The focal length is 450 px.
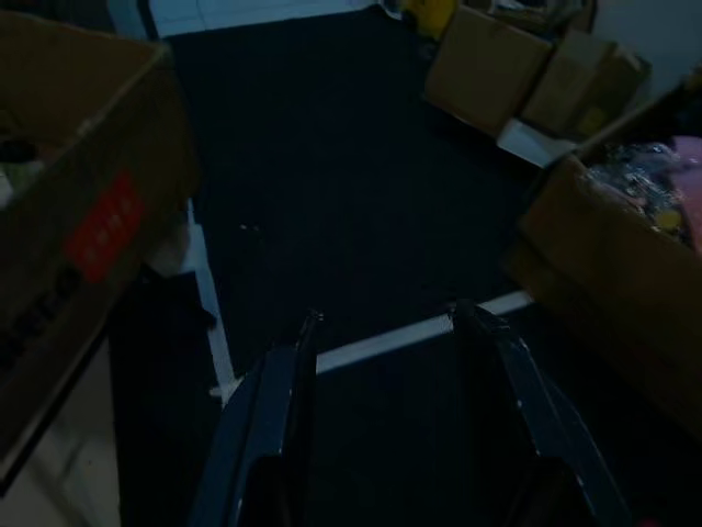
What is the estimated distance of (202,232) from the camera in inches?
40.52

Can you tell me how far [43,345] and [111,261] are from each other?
96mm

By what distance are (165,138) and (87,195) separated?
0.12 m

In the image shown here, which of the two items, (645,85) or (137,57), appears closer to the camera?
(137,57)

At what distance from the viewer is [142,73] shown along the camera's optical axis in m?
0.41

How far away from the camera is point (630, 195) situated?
0.66 m

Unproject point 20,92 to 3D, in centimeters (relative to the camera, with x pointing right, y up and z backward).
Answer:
(-42.0, 21.2, -56.9)

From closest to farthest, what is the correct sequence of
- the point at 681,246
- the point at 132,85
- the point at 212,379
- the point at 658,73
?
the point at 132,85 → the point at 681,246 → the point at 212,379 → the point at 658,73

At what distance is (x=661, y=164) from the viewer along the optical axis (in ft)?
2.19

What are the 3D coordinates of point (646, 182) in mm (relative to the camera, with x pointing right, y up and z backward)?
(426, 115, -658)

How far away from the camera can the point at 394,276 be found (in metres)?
0.97

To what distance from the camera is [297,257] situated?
3.268 feet

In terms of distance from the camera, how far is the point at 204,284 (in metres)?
0.95

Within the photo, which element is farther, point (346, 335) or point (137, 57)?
point (346, 335)

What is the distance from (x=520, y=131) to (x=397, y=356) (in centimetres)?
63.9

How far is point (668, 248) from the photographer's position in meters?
0.64

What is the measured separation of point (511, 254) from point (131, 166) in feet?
2.46

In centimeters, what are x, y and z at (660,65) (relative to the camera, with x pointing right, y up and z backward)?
(69.6, 44.6, -102.9)

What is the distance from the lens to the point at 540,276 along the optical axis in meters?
0.90

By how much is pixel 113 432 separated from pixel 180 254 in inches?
14.94

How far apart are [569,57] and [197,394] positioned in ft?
3.40

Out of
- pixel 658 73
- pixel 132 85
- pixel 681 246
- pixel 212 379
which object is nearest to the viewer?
pixel 132 85

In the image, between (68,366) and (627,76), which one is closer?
(68,366)
